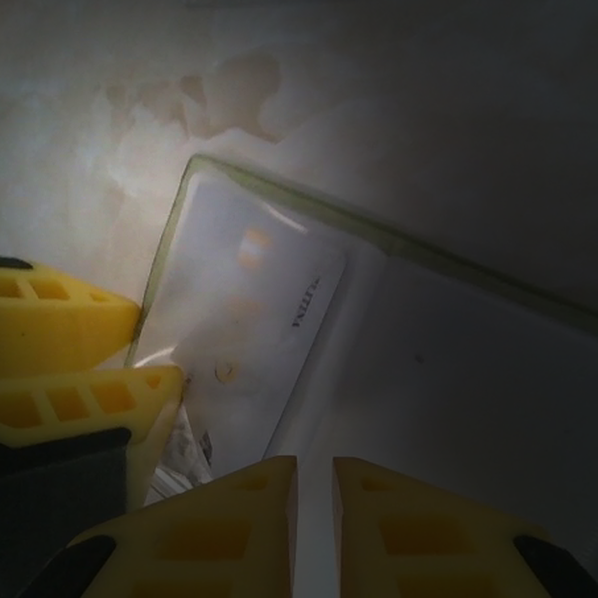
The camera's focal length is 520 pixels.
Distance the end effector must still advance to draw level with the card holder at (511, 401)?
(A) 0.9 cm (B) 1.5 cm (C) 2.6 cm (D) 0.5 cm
C
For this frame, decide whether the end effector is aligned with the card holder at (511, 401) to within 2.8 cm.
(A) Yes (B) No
B
